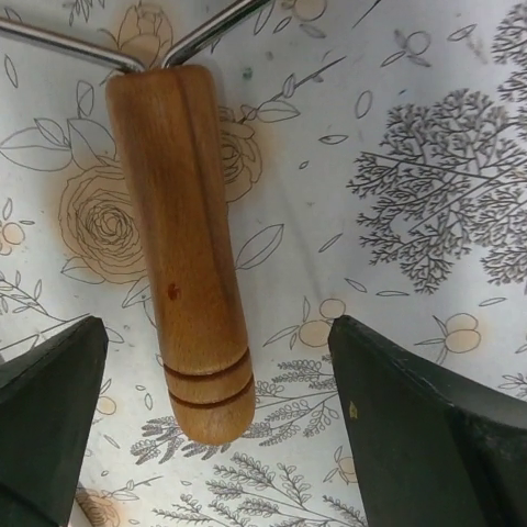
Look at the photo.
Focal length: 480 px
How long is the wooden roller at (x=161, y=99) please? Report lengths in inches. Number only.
4.4
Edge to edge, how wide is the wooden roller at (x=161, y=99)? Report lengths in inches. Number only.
1.0
